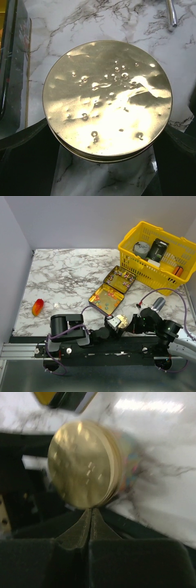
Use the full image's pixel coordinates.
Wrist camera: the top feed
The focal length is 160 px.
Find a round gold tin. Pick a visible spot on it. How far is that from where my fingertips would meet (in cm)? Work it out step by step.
Where the fingertips would meet: pixel (109, 120), depth ≈ 14.9 cm
Round gold tin: pixel (108, 98), depth ≈ 9.7 cm
Forward = object depth - fingertip depth = 9.7 - 14.9 = -5.2 cm
Right of the fingertips ≈ 0.1 cm
Down from the fingertips ≈ -2.0 cm
Straight-line distance = √(forward² + right² + down²) = √((-5.2)² + 0.1² + (-2.0)²) = 5.6 cm
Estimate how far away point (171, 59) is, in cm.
20.9
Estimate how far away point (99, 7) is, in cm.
23.7
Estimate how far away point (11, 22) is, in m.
0.14
